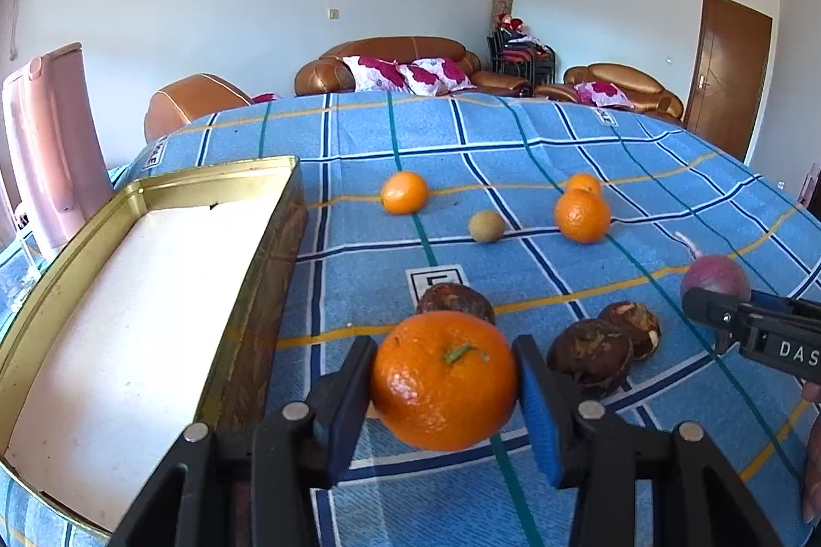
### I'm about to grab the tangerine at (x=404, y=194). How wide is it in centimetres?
4.1

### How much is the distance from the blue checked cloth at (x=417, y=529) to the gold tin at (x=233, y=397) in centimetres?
8.6

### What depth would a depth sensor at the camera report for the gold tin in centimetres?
10.8

